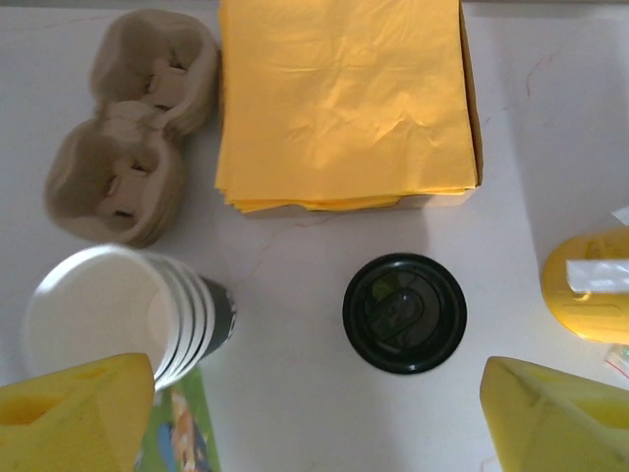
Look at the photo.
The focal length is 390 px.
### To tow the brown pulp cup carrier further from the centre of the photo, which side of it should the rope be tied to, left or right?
left

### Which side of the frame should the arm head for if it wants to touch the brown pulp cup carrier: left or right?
left

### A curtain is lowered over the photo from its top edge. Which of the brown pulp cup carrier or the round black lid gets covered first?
the brown pulp cup carrier

